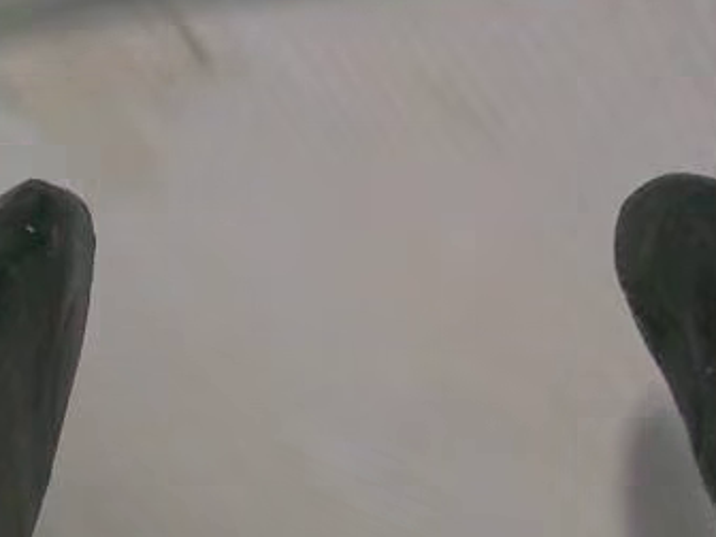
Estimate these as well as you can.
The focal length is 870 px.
what is distance of pixel (489,252) to the camera 15.8 centimeters
How far off is pixel (367,252) from whoever took this picture? 17.9 centimeters
What depth does the camera see pixel (52,316) at? 8.1 centimeters
What's the camera depth reading for pixel (695,28)? 11.2 centimeters
